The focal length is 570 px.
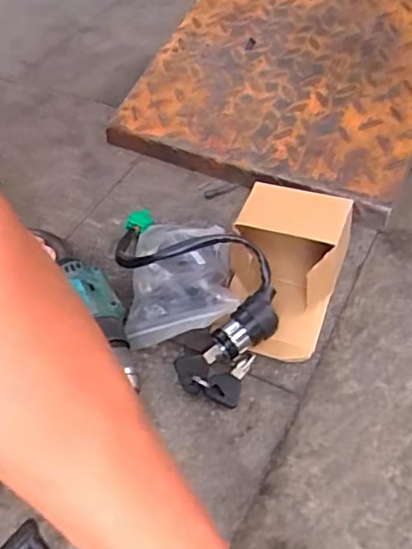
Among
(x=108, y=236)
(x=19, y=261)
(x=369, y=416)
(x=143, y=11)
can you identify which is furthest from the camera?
(x=143, y=11)

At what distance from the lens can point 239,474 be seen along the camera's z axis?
44.7 centimetres

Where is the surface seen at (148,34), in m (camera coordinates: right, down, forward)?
(-0.094, -0.392, 0.892)

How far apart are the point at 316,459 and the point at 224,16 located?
0.569m

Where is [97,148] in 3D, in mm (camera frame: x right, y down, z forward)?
(-138, -161, 710)

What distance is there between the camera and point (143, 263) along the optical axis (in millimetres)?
518

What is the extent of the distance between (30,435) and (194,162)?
1.605 feet

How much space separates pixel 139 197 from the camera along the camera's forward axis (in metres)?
0.649

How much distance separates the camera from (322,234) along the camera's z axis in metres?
0.490

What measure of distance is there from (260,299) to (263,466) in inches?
5.19

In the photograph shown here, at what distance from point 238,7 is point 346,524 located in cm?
62.6

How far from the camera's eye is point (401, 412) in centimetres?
46.3

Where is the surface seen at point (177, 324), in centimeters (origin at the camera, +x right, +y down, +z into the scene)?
(-2.5, 4.4, 51.3)

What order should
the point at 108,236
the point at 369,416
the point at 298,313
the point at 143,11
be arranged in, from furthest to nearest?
the point at 143,11
the point at 108,236
the point at 298,313
the point at 369,416

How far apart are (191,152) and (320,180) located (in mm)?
157

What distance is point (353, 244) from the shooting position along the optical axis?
0.592m

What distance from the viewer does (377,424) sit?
459 millimetres

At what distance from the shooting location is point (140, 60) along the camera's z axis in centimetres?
85.2

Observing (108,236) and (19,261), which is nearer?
(19,261)

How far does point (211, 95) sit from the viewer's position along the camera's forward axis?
0.686 m

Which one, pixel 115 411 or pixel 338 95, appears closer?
pixel 115 411

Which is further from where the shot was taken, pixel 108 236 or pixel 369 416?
pixel 108 236

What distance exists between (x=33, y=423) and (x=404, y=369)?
1.156 feet
